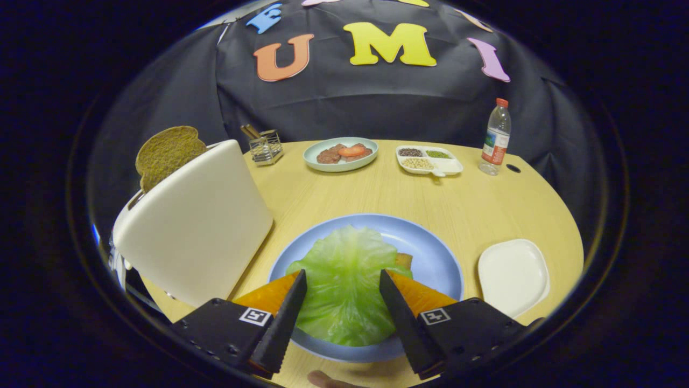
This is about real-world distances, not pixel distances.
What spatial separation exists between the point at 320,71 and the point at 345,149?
0.480m

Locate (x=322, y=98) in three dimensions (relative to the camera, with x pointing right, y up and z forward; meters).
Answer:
(-0.113, 0.482, 0.611)

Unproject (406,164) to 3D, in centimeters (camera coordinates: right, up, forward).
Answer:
(13.2, 8.8, 37.9)

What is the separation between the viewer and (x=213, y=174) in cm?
13.7

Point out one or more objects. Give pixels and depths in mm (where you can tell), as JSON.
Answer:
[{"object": "white tray", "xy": [514, 275]}, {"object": "wire holder", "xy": [266, 145]}, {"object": "blue plate", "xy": [430, 254], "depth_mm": 178}, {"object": "water bottle", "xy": [496, 138]}, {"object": "white toaster", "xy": [198, 226]}, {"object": "green lettuce leaf", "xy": [344, 286], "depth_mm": 135}]

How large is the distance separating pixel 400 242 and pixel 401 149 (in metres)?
0.354

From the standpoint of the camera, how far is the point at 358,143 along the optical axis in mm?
512

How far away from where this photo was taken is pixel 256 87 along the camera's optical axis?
1.891ft

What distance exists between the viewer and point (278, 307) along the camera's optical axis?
0.075 m

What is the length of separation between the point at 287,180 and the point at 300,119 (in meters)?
0.459

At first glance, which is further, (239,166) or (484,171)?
(484,171)

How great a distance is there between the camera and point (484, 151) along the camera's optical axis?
32.4 centimetres

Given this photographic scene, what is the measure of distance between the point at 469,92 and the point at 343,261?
821 millimetres

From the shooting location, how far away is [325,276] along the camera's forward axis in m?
0.145

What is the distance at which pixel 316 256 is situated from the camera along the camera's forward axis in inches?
6.48

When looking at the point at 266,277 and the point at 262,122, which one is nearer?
the point at 266,277

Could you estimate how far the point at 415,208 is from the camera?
0.914ft

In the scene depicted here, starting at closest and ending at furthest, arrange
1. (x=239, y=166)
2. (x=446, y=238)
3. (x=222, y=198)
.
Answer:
1. (x=222, y=198)
2. (x=239, y=166)
3. (x=446, y=238)
